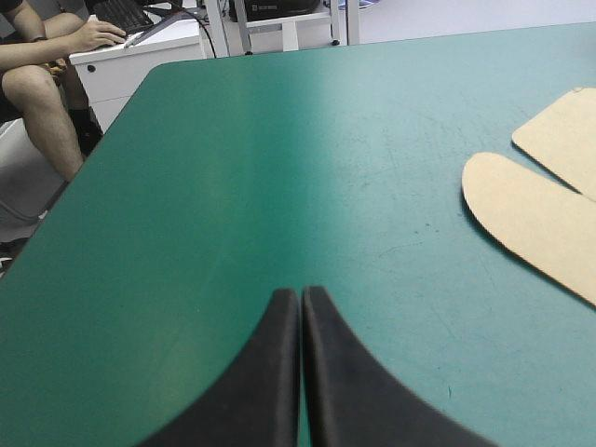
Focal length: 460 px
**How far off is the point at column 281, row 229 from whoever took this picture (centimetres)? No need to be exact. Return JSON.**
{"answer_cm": 40}

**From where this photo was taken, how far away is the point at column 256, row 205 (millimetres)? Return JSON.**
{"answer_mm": 427}

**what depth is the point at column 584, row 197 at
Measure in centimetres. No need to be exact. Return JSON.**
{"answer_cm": 39}

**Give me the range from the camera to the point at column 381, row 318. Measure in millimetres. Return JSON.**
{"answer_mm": 314}

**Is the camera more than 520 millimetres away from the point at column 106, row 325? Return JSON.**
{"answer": false}

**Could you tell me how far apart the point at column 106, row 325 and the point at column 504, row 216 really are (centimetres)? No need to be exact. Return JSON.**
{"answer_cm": 32}

